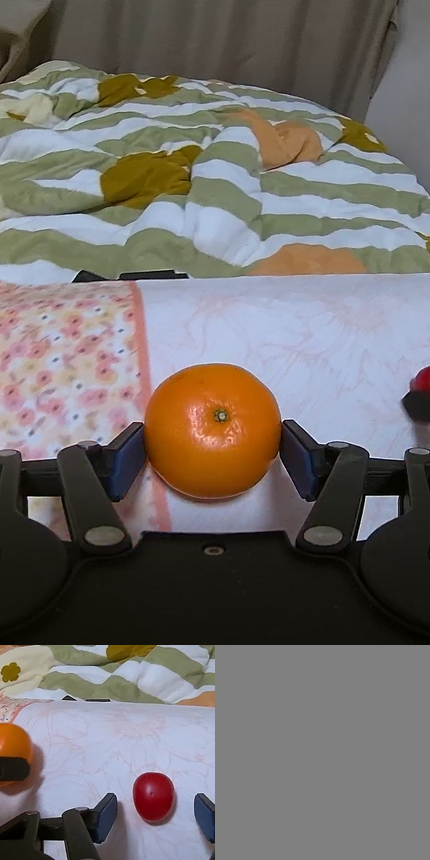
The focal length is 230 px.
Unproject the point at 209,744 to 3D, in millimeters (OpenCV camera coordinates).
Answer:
(88, -7, 185)

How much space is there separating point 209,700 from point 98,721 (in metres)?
0.273

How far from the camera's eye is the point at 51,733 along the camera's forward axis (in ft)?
0.754

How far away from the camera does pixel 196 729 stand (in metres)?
0.197

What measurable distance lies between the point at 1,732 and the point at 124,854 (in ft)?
0.457

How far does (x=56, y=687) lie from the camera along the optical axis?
55.8cm

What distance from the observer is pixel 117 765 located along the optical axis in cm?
19.3

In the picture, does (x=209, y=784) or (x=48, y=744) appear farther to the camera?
(x=48, y=744)

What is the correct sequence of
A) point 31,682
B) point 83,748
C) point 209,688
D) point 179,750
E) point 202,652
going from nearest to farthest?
point 179,750, point 83,748, point 209,688, point 202,652, point 31,682

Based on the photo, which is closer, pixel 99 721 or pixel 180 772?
pixel 180 772

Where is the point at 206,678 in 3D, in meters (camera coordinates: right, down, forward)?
(0.233, -0.181, 0.495)

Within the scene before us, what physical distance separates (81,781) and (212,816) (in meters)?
0.118

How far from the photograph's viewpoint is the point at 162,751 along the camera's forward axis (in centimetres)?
19.1

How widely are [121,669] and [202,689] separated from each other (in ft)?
0.612

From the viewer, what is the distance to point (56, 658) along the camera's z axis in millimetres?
616

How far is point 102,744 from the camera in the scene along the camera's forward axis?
0.209m

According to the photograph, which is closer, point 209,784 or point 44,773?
point 209,784

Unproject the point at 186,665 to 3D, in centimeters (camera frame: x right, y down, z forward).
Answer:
(17.3, -19.9, 47.5)

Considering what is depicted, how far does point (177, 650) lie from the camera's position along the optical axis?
0.487 m

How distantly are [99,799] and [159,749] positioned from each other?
0.219ft

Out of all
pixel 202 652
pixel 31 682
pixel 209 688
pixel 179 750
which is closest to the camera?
pixel 179 750

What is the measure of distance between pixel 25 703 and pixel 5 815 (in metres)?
0.150

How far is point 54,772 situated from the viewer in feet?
0.667
